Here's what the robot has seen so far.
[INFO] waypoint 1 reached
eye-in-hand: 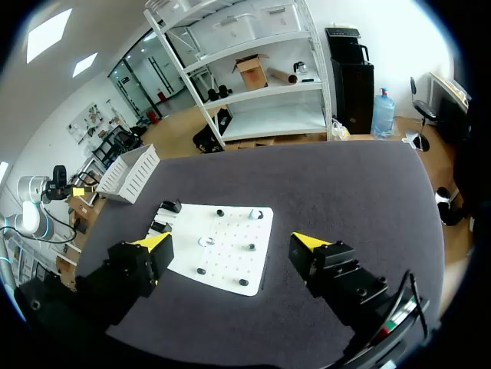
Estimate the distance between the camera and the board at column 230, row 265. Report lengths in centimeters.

That's 24.4 centimeters.

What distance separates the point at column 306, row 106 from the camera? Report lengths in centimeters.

Depth: 154.7 centimeters.

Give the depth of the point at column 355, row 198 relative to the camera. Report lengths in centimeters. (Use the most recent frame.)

About 23.3 centimeters.

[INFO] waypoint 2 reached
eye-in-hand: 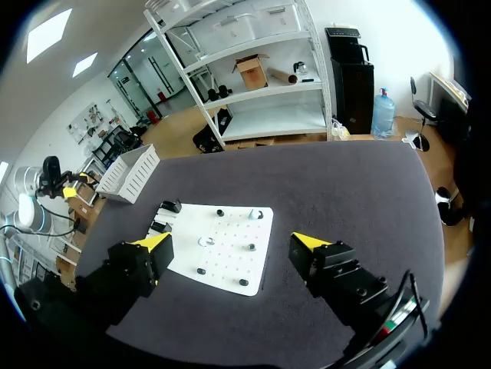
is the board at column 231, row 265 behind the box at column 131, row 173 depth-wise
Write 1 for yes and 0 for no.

0

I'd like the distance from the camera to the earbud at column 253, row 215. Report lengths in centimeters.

It's 29.2 centimeters away.

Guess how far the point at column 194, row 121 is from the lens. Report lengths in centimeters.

285.9 centimeters.

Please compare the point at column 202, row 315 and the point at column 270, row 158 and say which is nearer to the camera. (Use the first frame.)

The point at column 202, row 315 is nearer the lens.

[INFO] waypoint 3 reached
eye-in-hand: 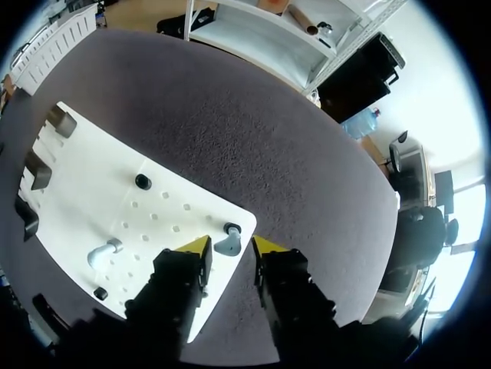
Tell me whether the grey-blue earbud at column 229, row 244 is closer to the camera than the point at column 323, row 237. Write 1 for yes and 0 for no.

1

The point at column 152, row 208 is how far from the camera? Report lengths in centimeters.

The point at column 152, row 208 sits about 11.8 centimeters away.

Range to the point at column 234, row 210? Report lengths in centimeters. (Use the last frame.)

Depth: 13.5 centimeters.

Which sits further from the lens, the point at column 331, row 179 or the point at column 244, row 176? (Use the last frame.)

The point at column 331, row 179 is the more distant one.

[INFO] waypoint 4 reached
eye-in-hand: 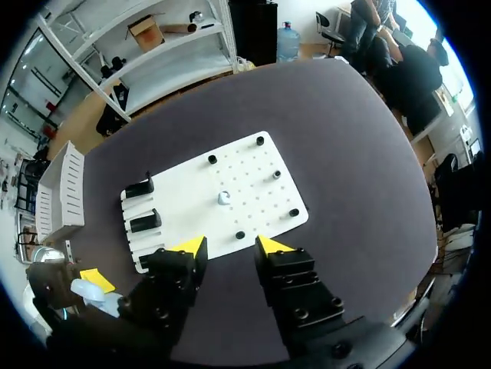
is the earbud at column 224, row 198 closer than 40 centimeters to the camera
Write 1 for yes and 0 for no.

1

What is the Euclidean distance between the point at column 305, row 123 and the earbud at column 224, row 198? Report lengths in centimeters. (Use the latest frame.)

~19.7 centimeters

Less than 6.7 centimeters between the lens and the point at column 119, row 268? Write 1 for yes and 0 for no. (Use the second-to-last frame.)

0

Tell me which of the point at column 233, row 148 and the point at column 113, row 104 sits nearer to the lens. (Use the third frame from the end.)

Closer: the point at column 233, row 148

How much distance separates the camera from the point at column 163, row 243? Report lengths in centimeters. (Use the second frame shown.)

It's roughly 9.0 centimeters from the lens.

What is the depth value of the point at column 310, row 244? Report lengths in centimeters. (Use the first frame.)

It's 8.0 centimeters away.

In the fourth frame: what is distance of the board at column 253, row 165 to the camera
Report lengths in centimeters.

Roughly 24.4 centimeters.

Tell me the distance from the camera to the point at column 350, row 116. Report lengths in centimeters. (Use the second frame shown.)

114.0 centimeters from the camera.

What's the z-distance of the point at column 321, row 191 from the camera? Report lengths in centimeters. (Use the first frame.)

That's 27.4 centimeters.

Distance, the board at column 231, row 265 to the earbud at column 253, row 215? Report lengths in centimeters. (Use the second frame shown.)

About 10.1 centimeters apart.

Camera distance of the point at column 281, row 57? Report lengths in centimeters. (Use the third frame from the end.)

The camera is 119.4 centimeters from the point at column 281, row 57.

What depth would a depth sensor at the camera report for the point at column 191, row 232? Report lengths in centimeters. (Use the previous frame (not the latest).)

Somewhere near 12.3 centimeters.

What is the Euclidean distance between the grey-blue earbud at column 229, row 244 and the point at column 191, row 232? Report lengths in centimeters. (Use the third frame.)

Roughly 4.1 centimeters.

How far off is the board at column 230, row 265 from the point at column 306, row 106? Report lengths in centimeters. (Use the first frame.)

Somewhere around 179.4 centimeters.

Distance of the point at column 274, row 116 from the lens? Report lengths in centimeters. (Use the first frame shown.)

About 163.0 centimeters.

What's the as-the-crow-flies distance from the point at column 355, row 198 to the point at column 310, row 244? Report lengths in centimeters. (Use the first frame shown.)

Best guess: 23.2 centimeters.

